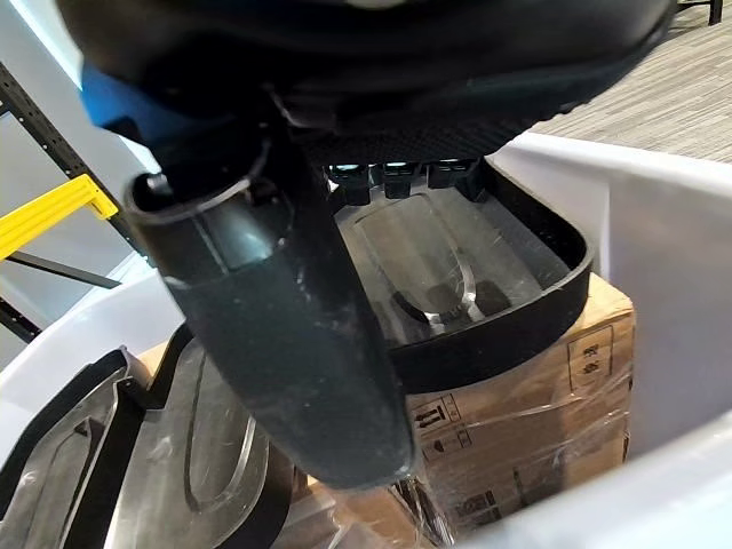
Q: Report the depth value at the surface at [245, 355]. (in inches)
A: 2.7 inches
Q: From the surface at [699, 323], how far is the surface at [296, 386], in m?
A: 0.181 meters
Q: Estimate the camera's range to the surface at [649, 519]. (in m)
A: 0.087 meters
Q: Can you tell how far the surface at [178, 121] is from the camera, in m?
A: 0.054 meters
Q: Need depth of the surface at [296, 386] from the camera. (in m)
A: 0.073 meters
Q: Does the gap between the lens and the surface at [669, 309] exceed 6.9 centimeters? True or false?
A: True
